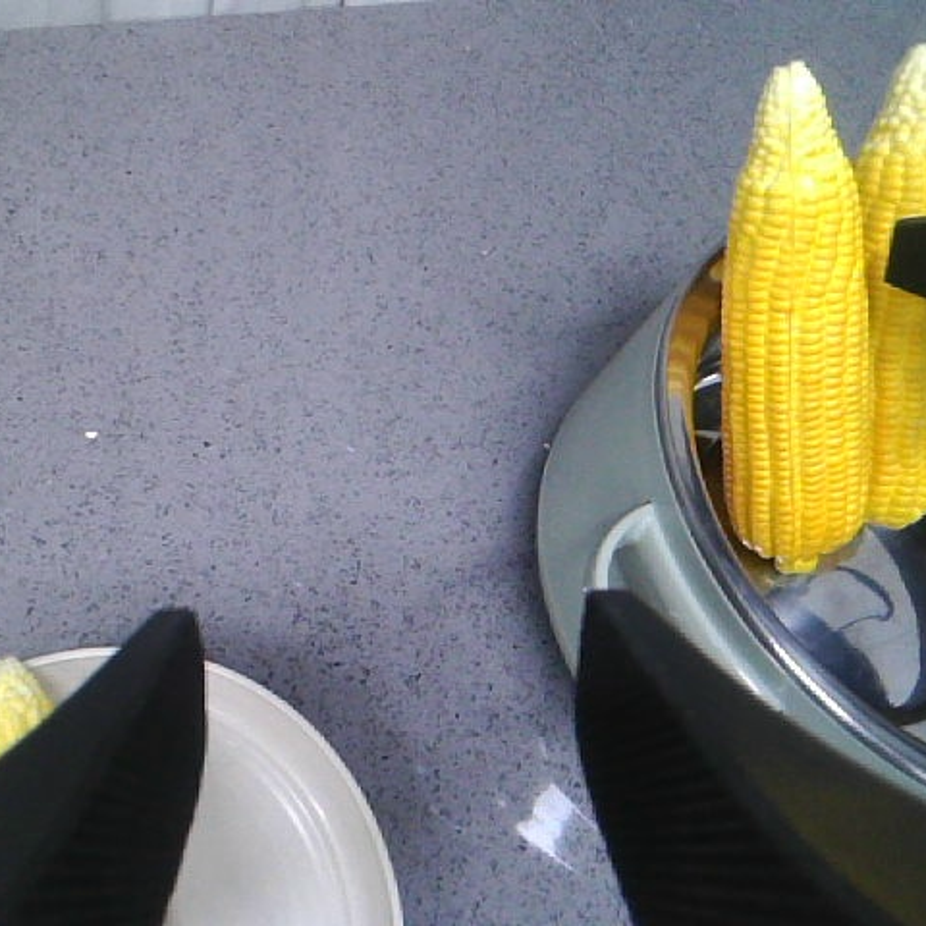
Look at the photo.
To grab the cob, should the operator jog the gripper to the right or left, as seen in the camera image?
right

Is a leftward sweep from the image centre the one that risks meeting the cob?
no

